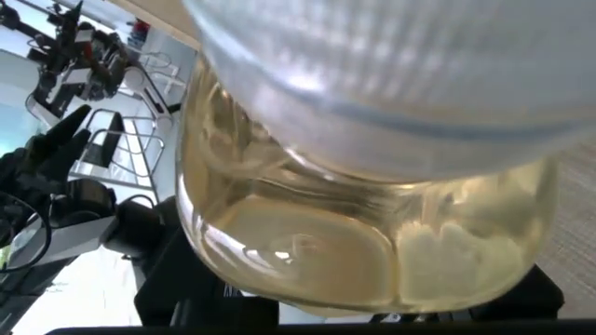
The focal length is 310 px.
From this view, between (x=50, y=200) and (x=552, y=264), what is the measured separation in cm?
57.8

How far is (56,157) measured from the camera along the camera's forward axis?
390 mm

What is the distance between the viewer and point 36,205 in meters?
0.414

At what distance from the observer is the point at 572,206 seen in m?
0.215

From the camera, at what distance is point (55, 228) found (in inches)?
17.41

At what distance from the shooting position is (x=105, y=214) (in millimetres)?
493

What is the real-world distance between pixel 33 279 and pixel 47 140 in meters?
0.235

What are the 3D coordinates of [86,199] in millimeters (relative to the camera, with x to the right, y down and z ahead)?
(-327, 52, 473)

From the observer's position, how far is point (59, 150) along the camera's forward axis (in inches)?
15.71

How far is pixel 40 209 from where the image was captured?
42.4cm

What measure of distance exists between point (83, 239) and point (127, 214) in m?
0.076

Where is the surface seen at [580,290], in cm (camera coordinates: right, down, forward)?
(18.7, 8.2, 19.9)

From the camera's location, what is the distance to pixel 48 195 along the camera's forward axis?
1.401 ft

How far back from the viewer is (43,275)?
0.483 metres

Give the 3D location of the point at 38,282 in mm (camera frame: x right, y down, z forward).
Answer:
(-413, 187, 487)
